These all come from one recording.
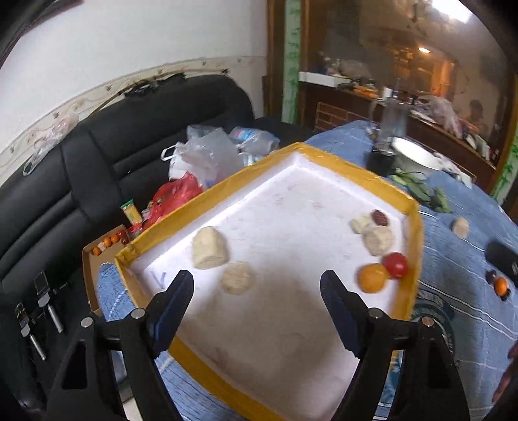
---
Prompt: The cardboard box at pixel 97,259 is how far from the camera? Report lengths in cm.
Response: 54.0 centimetres.

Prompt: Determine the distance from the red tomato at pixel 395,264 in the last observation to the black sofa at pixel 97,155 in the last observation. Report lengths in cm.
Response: Around 91.0 centimetres, point to point.

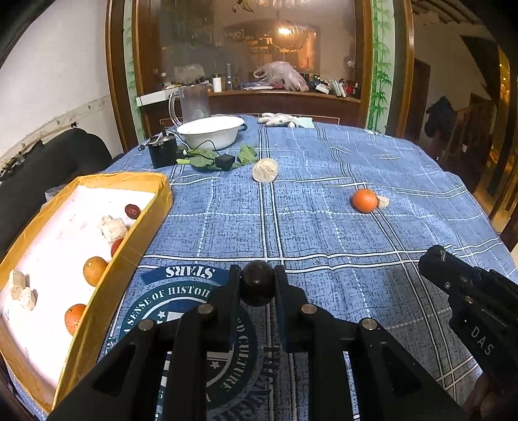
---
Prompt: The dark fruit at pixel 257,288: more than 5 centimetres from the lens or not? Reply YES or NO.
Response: YES

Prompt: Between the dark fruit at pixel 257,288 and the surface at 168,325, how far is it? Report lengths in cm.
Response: That's roughly 5.3 centimetres.

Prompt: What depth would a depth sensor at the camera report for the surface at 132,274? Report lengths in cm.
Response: Maybe 17.1 centimetres.

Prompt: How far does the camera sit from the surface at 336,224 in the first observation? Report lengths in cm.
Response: Roughly 24.2 centimetres.

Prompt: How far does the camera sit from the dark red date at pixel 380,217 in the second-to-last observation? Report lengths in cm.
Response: Roughly 23.9 centimetres from the viewpoint.

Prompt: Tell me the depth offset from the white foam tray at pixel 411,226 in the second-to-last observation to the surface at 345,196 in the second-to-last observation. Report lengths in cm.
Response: Depth difference is 6.8 centimetres.

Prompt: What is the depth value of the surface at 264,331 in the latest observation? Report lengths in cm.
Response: Roughly 13.8 centimetres from the viewpoint.

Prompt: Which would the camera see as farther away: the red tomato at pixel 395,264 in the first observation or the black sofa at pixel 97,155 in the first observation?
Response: I think the black sofa.

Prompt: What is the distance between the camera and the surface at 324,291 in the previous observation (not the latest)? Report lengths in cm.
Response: 9.8 centimetres or so.

